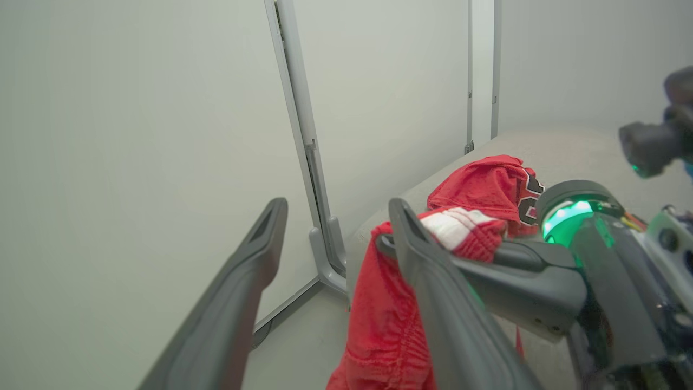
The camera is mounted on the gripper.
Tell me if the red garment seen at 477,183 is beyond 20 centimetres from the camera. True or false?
true
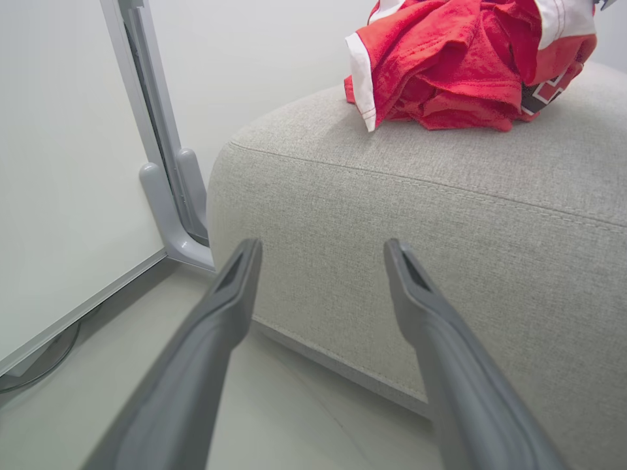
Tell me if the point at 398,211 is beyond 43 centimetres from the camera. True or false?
false
